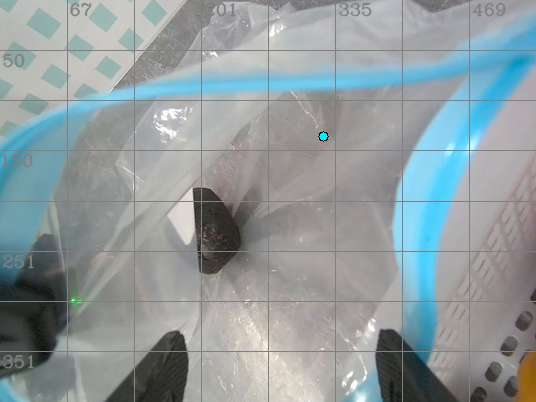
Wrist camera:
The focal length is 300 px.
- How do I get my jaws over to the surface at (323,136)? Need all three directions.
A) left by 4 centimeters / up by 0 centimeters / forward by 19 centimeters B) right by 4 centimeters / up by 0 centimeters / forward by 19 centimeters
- B) right by 4 centimeters / up by 0 centimeters / forward by 19 centimeters
